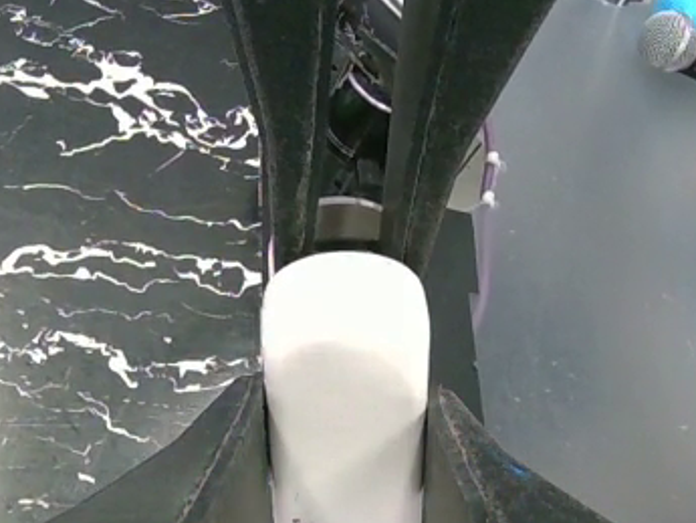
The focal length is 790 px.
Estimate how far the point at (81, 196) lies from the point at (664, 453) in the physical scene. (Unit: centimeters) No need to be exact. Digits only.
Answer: 41
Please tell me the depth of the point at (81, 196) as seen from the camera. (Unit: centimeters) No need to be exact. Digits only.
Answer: 46
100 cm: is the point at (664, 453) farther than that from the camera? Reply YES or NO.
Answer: NO
